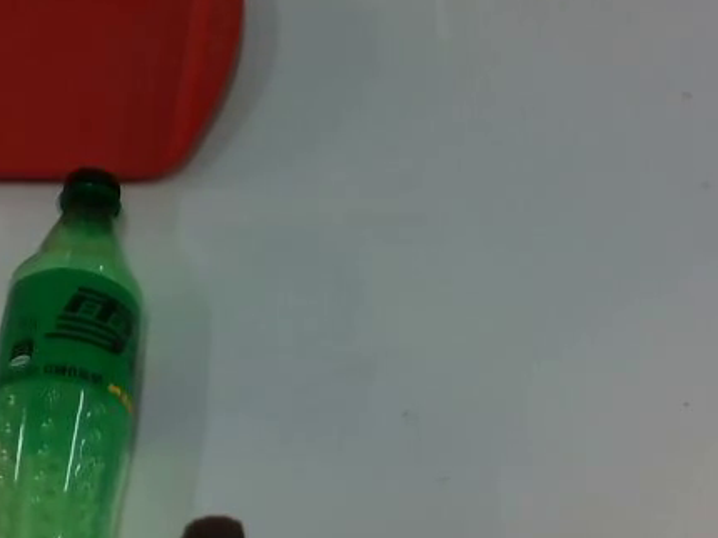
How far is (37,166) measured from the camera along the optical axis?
568mm

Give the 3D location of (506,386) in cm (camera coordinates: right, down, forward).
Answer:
(6.9, 5.5, 48.0)

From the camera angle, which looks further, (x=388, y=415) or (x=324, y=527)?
(x=388, y=415)

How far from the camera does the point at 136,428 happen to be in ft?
1.509

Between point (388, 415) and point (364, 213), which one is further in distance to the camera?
point (364, 213)

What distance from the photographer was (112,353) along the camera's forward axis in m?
0.429

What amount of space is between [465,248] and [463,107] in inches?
4.50

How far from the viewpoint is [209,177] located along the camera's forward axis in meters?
0.572

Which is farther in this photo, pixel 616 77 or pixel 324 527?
pixel 616 77

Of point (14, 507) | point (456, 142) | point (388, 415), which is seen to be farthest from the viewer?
point (456, 142)

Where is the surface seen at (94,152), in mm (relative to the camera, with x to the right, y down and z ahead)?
(-151, -67, 577)

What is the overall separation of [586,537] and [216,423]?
0.553 feet

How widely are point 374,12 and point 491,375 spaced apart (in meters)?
0.297

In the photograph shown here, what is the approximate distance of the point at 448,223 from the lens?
0.552m

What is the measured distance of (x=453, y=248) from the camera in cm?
53.9

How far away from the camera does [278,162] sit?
22.88 inches

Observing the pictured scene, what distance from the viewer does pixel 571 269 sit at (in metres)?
0.531

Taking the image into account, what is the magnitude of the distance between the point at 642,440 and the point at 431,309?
11.6 cm

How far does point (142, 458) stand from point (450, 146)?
0.849ft

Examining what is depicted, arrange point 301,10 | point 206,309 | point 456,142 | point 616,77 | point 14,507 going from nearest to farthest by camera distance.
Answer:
point 14,507 → point 206,309 → point 456,142 → point 616,77 → point 301,10

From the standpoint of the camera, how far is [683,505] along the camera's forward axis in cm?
44.2

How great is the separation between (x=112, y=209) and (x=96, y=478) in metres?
0.163

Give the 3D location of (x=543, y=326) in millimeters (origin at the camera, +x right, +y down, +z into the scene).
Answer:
(90, 28, 505)
